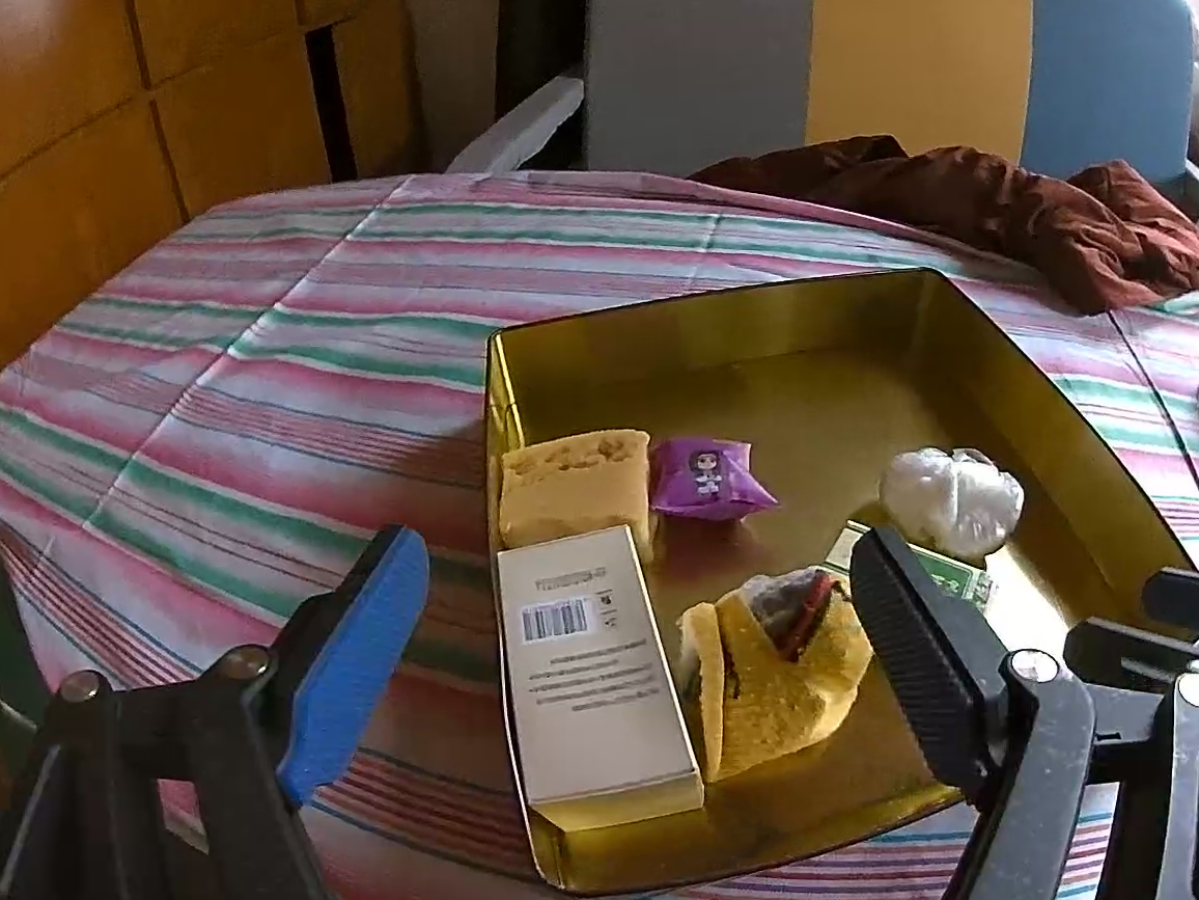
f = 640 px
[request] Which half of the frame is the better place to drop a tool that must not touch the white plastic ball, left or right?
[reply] left
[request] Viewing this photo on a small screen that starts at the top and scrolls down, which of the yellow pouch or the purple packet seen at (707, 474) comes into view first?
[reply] the purple packet
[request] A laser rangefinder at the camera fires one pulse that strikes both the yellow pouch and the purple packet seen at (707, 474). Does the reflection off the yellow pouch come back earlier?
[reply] yes
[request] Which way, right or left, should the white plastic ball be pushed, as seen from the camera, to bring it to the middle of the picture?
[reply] left
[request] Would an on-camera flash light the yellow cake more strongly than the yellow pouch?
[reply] no
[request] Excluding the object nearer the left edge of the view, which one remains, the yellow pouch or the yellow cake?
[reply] the yellow pouch
